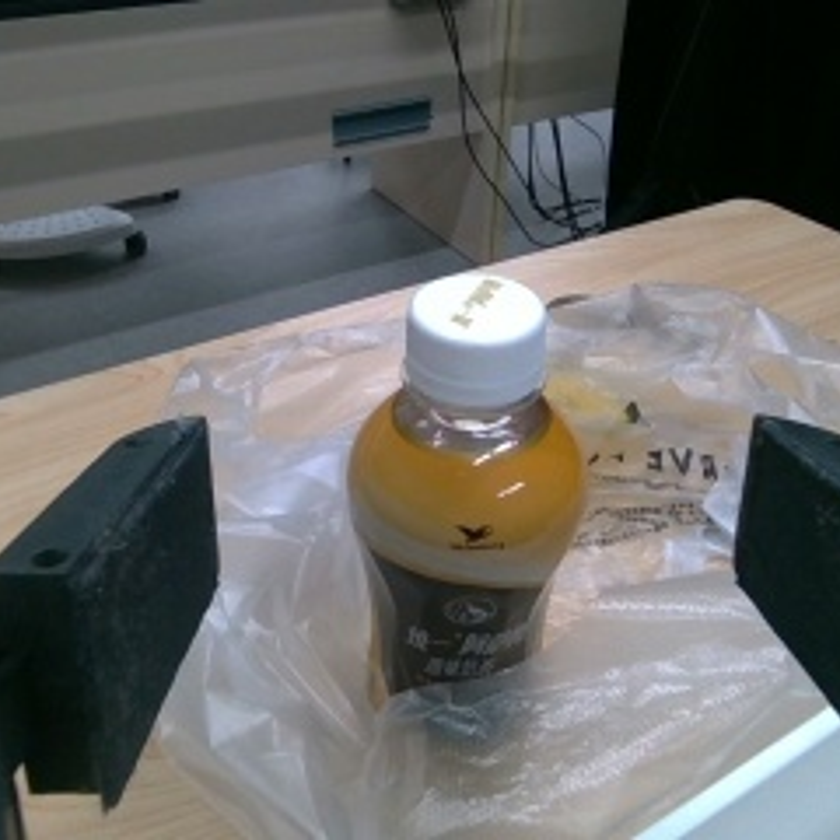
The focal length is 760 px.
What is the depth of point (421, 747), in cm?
17.2
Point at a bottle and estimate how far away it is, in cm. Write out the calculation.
Location: (463, 463)
Edges: (352, 497), (581, 466)
Span in pixels = sqrt((581 - 352)**2 + (497 - 466)**2) = 231 px
True span ~ 5.4 cm
Distance from the camera = focal length * true span / span in pixels = 760 * 5.4 / 231 = 17.8 cm
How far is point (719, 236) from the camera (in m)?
0.571
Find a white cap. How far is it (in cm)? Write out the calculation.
Location: (474, 330)
Edges: (407, 341), (544, 341)
Span in pixels = 544 - 407 = 137 px
True span ~ 2.8 cm
Distance from the camera = focal length * true span / span in pixels = 760 * 2.8 / 137 = 15.5 cm
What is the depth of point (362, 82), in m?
1.418
